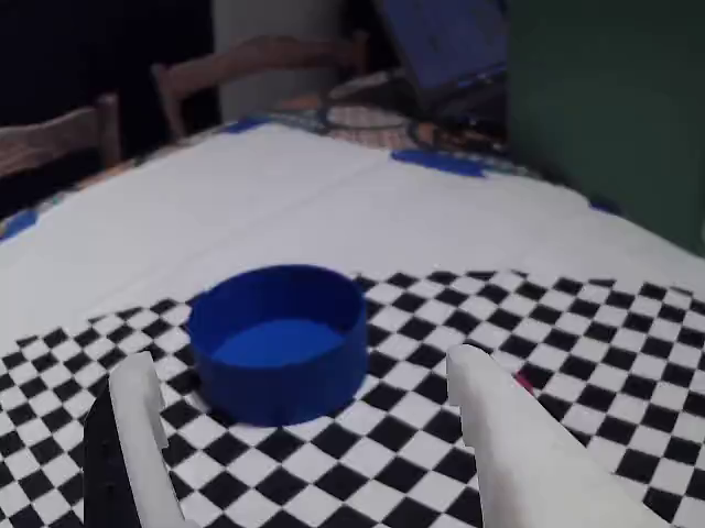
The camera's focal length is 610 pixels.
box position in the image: 279,351
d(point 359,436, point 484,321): 12.1 centimeters
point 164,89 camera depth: 88.5 centimeters
